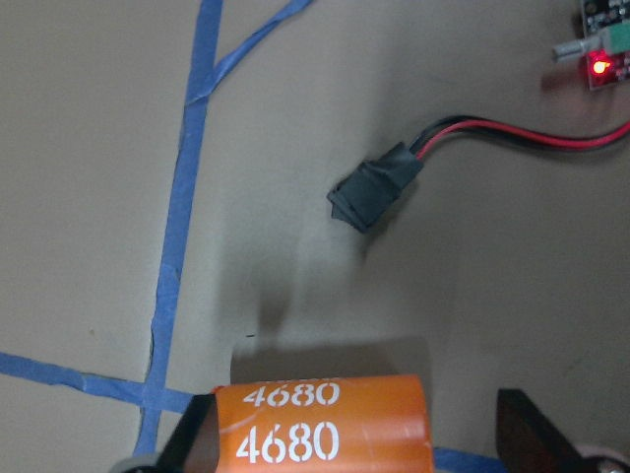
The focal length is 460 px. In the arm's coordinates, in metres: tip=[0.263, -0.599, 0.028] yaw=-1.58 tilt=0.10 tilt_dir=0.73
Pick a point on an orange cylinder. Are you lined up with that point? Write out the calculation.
Orange cylinder: pixel (330, 423)
Spot straight below the gripper: (353, 402)
Gap right in the picture ≈ -0.008 m
Gap up in the picture ≈ -0.006 m
Picture right, in the arm's axes = (cos(yaw), sin(yaw)) = (cos(-1.58), sin(-1.58)) = (-0.009, -1.000)
Picture up, in the arm's axes = (-sin(yaw), cos(yaw)) = (1.000, -0.009)
Move = gap right * picture right + gap up * picture up = -0.008 * (-0.009, -1.000) + (-0.006) * (1.000, -0.009) = (-0.006, 0.008) m
Target = tip + move = (0.263, -0.599) + (-0.006, 0.008) = (0.257, -0.591) m
Length of the move = sqrt((-0.006)^2 + 0.008^2) = 0.010 m
Lined up (within 0.02 m)? 0.010 < 0.02, so yes
